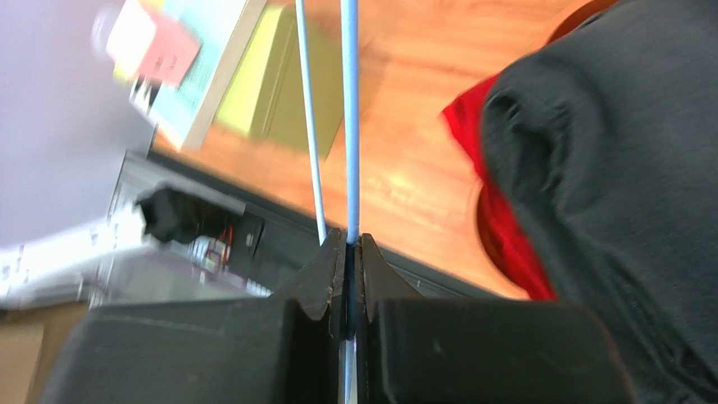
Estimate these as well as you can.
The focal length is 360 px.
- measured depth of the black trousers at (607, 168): 21.1 cm
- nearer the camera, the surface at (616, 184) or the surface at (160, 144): The surface at (616, 184)
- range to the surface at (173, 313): 3.4 cm
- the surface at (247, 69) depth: 40.7 cm
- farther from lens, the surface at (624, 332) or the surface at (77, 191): The surface at (77, 191)
